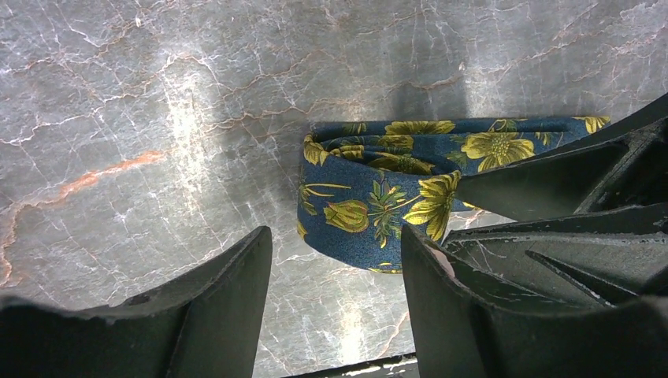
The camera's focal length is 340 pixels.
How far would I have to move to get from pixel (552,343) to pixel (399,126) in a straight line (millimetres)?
Estimated: 166 millimetres.

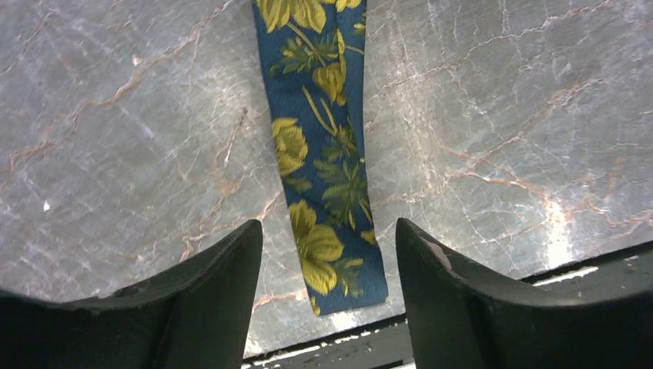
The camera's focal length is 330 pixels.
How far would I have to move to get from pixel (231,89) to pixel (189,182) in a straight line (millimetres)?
Estimated: 60 millimetres.

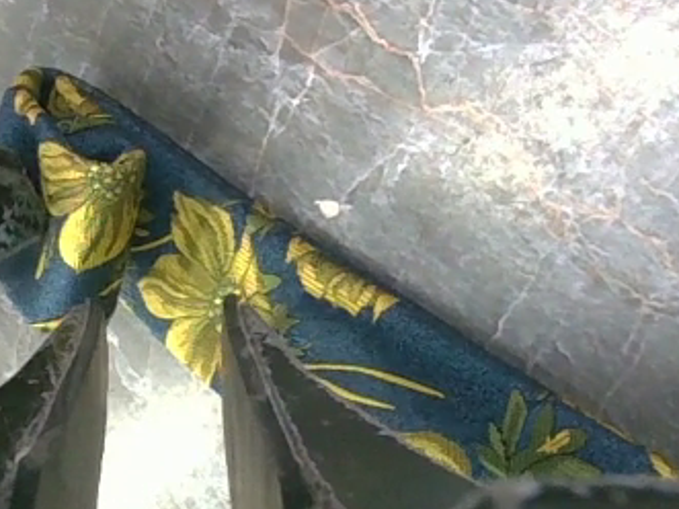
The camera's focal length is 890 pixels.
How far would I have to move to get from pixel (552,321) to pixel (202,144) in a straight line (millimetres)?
Estimated: 76 millimetres.

